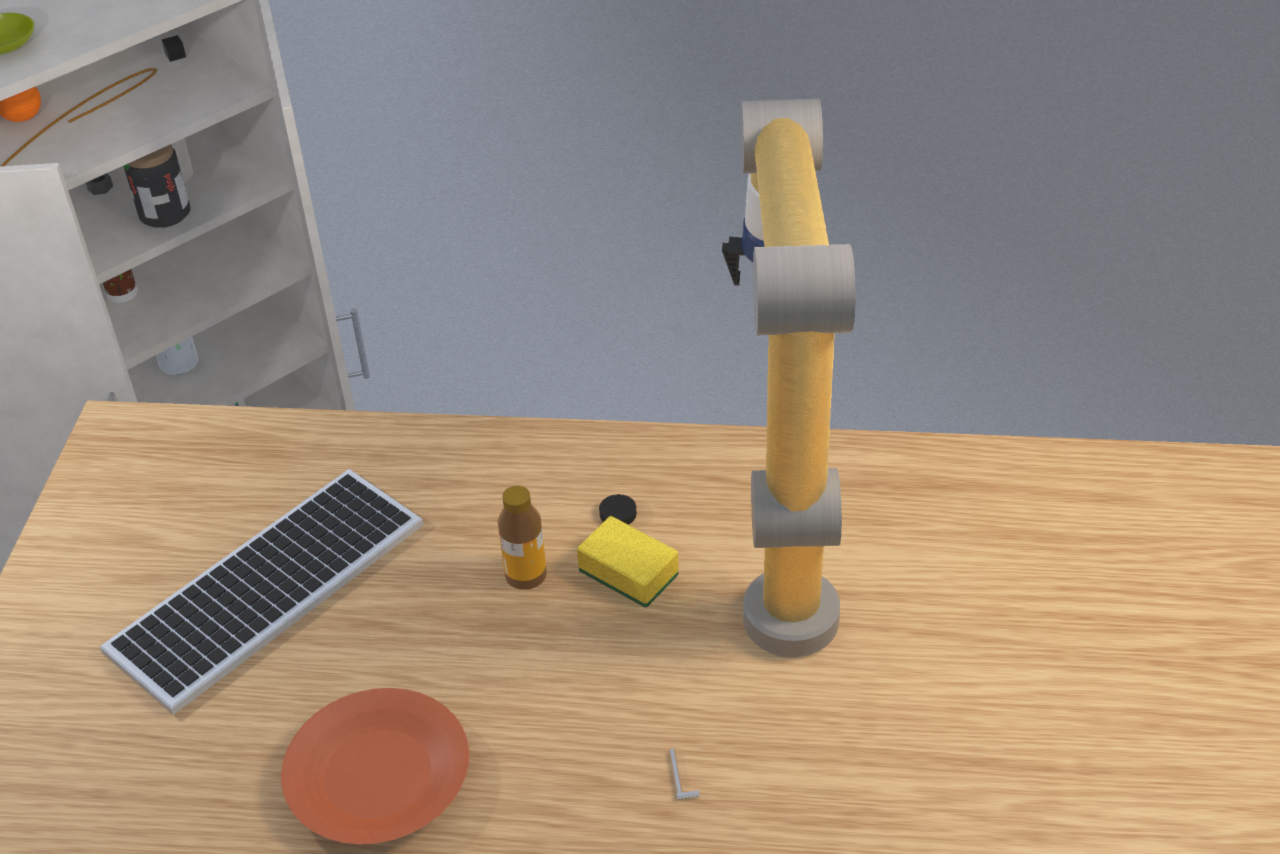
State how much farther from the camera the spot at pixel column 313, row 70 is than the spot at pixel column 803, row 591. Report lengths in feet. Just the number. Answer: 8.2
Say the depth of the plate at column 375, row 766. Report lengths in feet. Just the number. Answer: 5.5
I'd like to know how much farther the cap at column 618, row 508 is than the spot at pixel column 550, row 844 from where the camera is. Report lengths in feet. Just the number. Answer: 1.0
